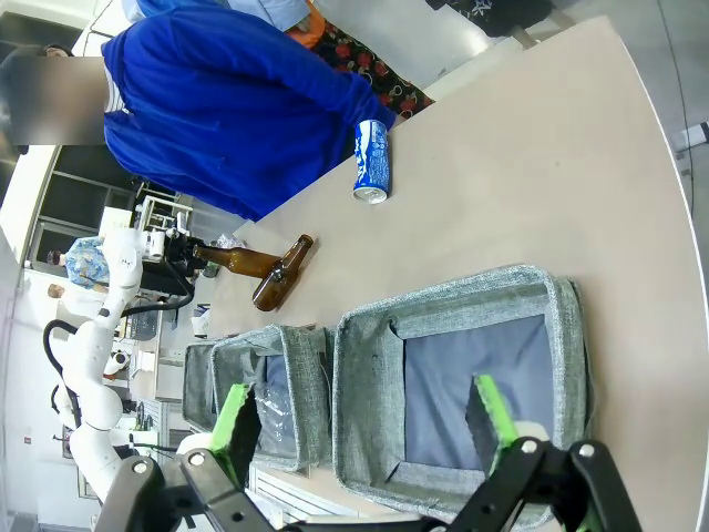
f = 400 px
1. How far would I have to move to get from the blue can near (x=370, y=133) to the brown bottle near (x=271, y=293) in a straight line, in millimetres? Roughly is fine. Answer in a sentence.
The Euclidean distance from the blue can near (x=370, y=133) to the brown bottle near (x=271, y=293) measures 374 mm.
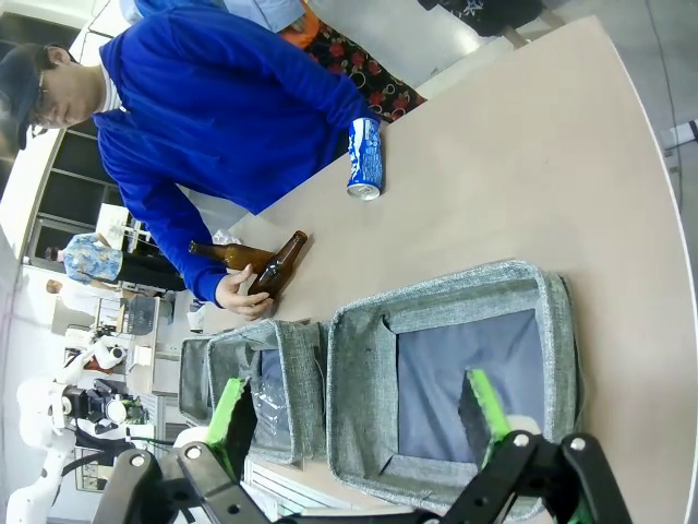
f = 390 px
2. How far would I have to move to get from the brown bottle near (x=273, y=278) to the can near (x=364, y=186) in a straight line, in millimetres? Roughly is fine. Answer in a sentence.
The Euclidean distance from the brown bottle near (x=273, y=278) to the can near (x=364, y=186) measures 294 mm.
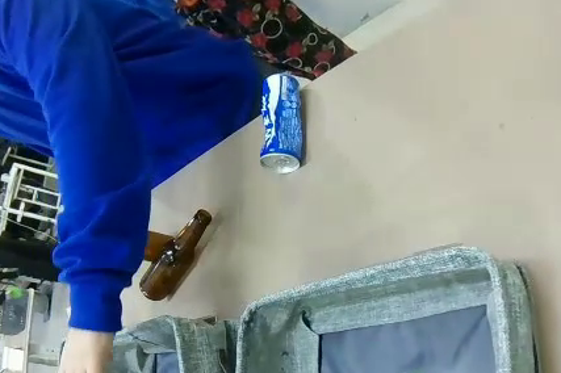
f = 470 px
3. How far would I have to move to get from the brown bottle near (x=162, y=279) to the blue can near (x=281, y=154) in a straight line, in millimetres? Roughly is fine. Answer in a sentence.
The Euclidean distance from the brown bottle near (x=162, y=279) to the blue can near (x=281, y=154) measures 328 mm.
